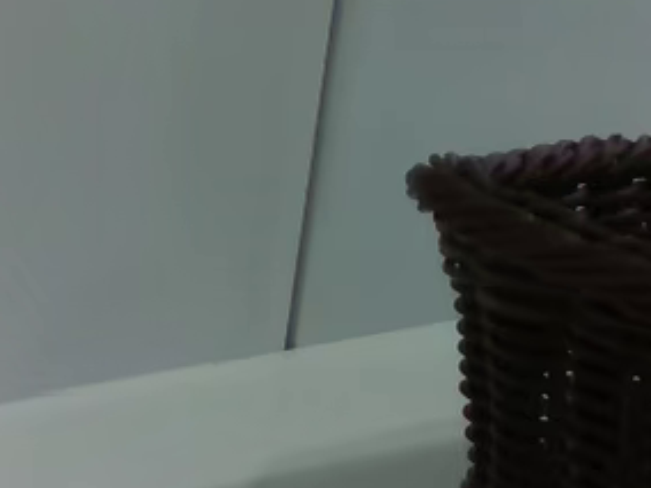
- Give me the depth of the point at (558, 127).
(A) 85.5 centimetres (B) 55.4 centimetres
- B
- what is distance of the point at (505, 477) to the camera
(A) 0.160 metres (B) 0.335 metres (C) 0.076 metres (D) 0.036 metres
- B
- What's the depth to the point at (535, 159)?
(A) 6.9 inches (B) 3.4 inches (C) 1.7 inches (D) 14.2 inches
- D
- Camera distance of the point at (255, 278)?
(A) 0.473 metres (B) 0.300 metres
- A
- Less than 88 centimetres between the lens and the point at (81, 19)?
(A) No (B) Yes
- B
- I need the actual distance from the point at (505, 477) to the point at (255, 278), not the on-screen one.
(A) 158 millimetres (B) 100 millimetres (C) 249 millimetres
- A
